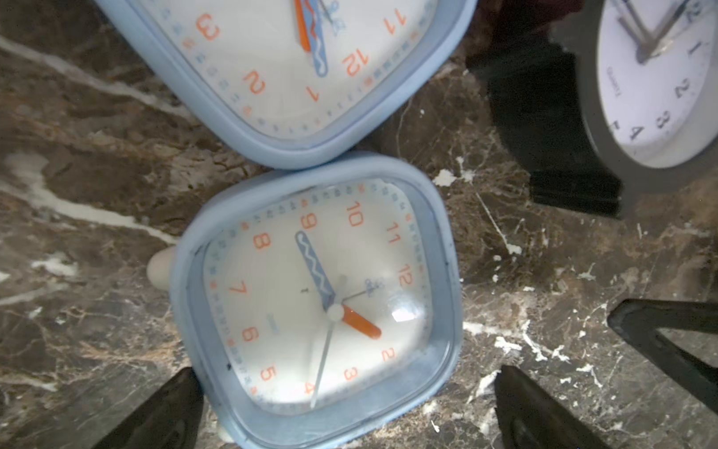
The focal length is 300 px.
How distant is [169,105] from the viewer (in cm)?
10.1

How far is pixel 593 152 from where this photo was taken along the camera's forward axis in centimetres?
10.9

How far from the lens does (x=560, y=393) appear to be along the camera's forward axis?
196 mm

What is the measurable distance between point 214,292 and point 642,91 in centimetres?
18.1

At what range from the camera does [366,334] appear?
0.108 meters

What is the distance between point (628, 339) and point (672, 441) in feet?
0.648

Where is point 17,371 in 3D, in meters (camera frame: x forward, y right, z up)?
(0.106, -0.126, -0.051)

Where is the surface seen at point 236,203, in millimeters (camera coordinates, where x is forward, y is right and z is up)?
(80, -34, 6)

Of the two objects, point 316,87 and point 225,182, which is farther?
point 225,182

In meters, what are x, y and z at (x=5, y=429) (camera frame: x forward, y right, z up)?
(0.109, -0.134, -0.073)

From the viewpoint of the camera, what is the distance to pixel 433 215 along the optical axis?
0.100m

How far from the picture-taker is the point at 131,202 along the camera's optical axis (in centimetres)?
10.4

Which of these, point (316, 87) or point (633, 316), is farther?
point (633, 316)

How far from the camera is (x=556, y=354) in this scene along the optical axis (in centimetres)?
18.7

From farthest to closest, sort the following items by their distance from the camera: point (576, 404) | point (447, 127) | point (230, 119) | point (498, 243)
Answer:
point (576, 404)
point (498, 243)
point (447, 127)
point (230, 119)

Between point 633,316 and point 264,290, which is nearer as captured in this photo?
point 264,290

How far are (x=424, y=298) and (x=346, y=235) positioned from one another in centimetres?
3.9

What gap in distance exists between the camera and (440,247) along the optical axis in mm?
106

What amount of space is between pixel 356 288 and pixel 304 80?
0.065m

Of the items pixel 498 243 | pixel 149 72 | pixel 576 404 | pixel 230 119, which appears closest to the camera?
pixel 230 119

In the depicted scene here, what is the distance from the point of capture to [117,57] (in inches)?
3.69

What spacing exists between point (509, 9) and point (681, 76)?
79mm

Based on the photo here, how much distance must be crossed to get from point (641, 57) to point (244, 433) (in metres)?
0.195
